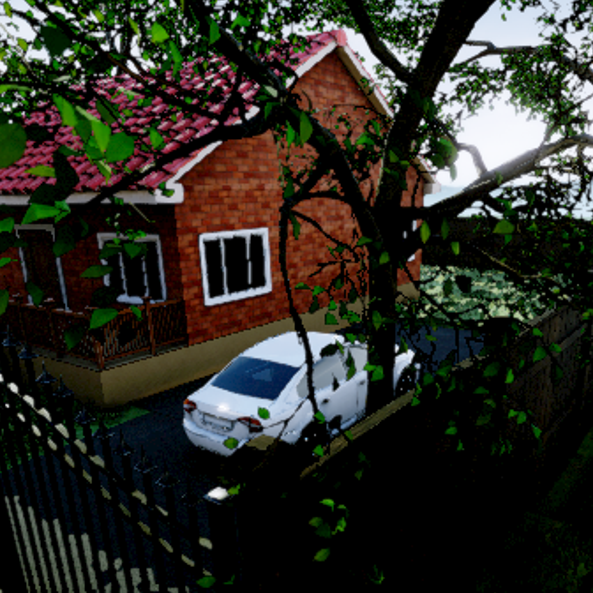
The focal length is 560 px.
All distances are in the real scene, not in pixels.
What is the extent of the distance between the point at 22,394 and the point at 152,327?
6812 mm

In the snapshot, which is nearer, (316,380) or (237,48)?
(237,48)

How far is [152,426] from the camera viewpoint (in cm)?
925

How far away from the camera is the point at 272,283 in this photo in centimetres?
1324

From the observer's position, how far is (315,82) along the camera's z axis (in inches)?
548

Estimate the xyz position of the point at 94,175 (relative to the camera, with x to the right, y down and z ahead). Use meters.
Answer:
(-3.92, -2.23, 11.92)

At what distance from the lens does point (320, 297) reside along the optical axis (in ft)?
48.3

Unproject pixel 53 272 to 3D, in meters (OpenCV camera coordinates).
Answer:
(-5.76, -0.43, 14.17)

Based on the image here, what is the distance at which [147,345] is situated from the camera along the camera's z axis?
35.2ft

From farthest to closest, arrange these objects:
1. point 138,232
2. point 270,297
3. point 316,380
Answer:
point 270,297, point 316,380, point 138,232

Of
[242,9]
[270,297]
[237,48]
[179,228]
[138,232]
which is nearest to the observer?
[237,48]

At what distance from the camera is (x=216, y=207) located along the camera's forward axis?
38.6 ft

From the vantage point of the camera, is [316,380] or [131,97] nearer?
[131,97]

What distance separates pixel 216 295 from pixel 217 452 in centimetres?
505

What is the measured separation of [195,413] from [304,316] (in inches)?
272

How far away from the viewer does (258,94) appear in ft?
4.66

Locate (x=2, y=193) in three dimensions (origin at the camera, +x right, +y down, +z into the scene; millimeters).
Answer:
(-6496, -2130, 13606)

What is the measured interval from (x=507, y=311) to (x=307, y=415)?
35.3ft

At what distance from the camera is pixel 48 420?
3.81 meters

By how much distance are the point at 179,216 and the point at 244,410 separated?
5.10 meters

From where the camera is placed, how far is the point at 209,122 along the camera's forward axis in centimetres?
1197

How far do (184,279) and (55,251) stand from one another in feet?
33.7

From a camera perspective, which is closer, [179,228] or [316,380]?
[316,380]
